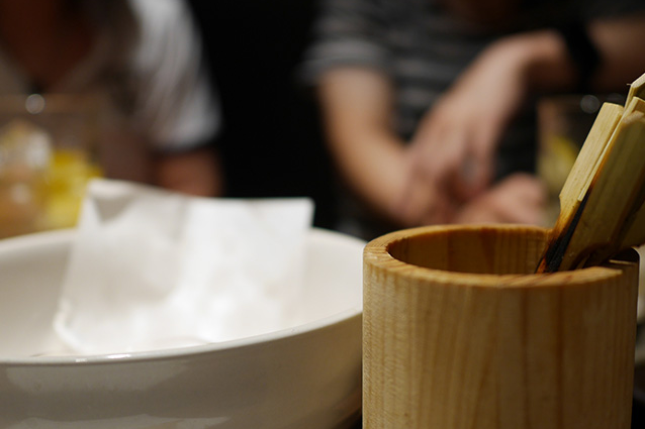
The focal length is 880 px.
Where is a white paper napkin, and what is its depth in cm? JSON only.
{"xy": [180, 270], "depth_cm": 37.0}
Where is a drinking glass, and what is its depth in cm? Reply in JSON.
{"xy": [36, 161], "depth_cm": 52.8}
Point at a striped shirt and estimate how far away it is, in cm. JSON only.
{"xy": [434, 43], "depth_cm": 111.1}
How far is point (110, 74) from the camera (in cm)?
95.9
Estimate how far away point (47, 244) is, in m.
0.354
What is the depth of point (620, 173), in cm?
25.1
